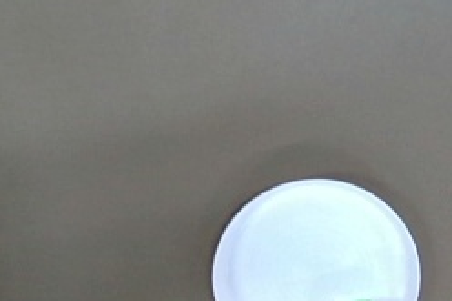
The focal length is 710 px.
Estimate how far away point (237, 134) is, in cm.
60.8
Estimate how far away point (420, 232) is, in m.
0.634
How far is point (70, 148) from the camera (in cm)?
61.0
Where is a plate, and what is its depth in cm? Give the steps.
Location: (316, 245)
Edges: (214, 277), (420, 277)
Apparent size = 420 - 214 = 206 px
Actual size ≈ 18.4 cm
Distance = focal length * actual size / apparent size = 710 * 18.4 / 206 = 63.4 cm
